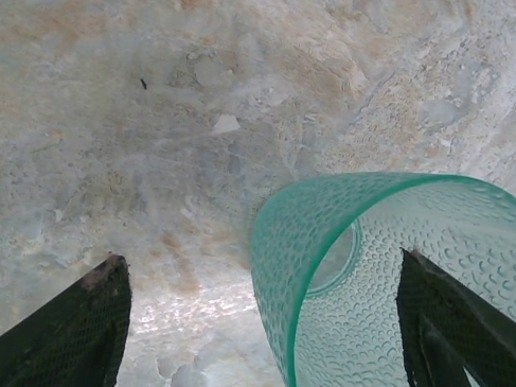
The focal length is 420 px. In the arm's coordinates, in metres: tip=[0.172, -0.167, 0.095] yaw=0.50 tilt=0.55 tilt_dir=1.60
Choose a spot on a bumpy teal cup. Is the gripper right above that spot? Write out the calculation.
Bumpy teal cup: at (330, 235)
Going straight down, the gripper lands at: (210, 211)
Error right in the image ≈ 0.013 m
Error up in the image ≈ 0.010 m, after correcting for the viewing angle (in raw pixels, the point is below the landing spot)
Image right, in the arm's axes = (cos(yaw), sin(yaw)) = (cos(0.50), sin(0.50)) = (0.878, 0.479)
Image up, in the arm's axes = (-sin(yaw), cos(yaw)) = (-0.479, 0.878)
Move = error right × image right + error up × image up = 0.013 × (0.878, 0.479) + 0.010 × (-0.479, 0.878) = (0.007, 0.015) m
New position = tip + move = (0.172, -0.167) + (0.007, 0.015) = (0.179, -0.152) m
Length of the move = √(0.007² + 0.015²) = 0.017 m
Lined up (within 0.02 m)? 0.017 < 0.02, so yes
